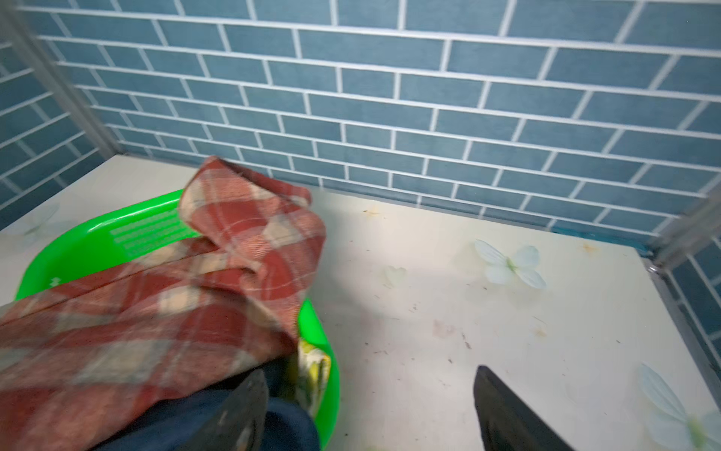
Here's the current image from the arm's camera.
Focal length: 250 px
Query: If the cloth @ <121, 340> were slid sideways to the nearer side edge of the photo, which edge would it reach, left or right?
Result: left
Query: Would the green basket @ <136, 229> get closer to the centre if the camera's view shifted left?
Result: yes
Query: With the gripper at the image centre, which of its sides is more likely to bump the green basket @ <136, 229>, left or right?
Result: left
